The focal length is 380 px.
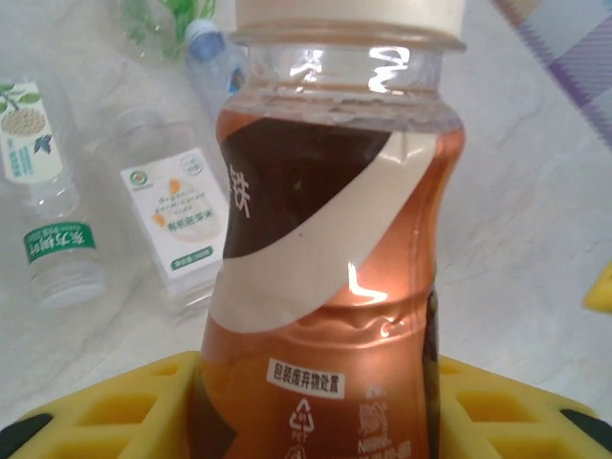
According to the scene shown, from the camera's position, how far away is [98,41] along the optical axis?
0.351 meters

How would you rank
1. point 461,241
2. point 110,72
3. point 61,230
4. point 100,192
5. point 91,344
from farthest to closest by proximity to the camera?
point 461,241 → point 110,72 → point 100,192 → point 91,344 → point 61,230

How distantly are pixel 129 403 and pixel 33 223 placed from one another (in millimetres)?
224

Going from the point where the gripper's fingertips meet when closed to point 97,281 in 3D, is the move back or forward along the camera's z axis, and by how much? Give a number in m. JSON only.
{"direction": "forward", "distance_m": 0.153}

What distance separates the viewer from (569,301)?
41.7 cm

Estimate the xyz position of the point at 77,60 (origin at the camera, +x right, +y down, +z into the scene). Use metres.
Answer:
(-0.202, -0.154, 0.337)

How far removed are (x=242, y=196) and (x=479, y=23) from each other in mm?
649

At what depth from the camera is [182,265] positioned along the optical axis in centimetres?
25.0

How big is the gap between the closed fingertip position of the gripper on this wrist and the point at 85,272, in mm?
205

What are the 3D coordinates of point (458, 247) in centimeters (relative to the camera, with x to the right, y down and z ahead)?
(16.7, 1.7, 39.6)

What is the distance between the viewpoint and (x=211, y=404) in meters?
0.066

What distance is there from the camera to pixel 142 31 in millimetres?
345

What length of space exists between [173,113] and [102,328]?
19.8 centimetres

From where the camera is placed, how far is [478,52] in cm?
53.3

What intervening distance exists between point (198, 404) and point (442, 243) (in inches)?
14.26

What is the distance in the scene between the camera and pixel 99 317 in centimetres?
27.1

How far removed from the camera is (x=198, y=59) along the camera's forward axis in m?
0.351

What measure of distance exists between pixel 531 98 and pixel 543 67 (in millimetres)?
87

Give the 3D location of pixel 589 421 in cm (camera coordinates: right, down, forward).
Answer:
(4.6, 3.1, 6.0)

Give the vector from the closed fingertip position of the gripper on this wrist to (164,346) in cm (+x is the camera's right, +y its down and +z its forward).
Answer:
(-10.1, 5.1, 18.5)

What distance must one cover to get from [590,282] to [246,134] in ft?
1.712

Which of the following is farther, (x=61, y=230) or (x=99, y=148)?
(x=99, y=148)

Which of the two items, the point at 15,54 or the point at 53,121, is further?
the point at 15,54

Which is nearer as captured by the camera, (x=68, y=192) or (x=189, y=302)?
(x=68, y=192)

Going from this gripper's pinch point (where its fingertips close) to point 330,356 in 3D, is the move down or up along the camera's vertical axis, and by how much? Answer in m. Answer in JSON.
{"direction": "up", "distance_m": 0.016}

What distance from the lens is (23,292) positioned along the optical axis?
0.262 m

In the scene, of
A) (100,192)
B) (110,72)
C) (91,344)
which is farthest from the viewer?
(110,72)
